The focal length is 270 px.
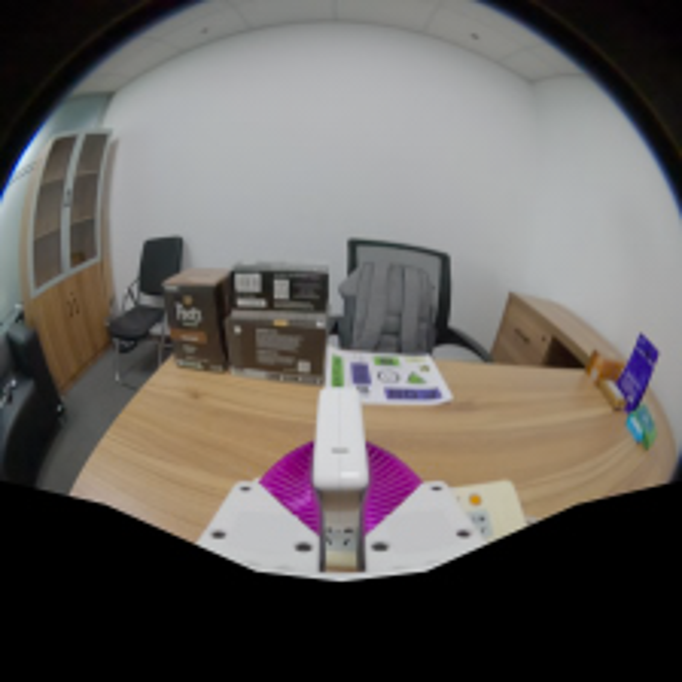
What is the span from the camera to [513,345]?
110.0 cm

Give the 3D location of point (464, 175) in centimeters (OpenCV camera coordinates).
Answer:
(71.9, -96.4, 121.0)

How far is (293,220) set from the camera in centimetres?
135.8

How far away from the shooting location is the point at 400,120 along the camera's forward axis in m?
1.072

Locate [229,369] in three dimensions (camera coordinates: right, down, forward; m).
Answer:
(-0.174, 0.047, 0.389)

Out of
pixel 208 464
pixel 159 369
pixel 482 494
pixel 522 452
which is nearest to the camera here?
pixel 482 494

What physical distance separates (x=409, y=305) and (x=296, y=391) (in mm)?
570

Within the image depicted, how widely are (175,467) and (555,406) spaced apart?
1.987ft

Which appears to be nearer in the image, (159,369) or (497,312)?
(159,369)

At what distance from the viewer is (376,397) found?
1.244 feet

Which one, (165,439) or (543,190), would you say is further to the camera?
(543,190)

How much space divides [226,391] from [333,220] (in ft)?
4.107

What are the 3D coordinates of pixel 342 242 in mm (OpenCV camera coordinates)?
(6, -545, 1417)

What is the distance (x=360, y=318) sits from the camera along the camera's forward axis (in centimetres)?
83.0

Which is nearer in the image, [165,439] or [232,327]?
[165,439]

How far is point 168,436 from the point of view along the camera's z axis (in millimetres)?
258

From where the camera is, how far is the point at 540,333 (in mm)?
889

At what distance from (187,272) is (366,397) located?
339 millimetres

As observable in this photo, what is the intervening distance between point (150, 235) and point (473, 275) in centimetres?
213.0

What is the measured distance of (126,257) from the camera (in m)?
1.376

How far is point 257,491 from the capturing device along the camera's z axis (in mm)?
89

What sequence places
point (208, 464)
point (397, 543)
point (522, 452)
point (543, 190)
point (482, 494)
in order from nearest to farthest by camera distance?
point (397, 543)
point (482, 494)
point (208, 464)
point (522, 452)
point (543, 190)

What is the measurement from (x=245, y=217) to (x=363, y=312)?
100.6cm
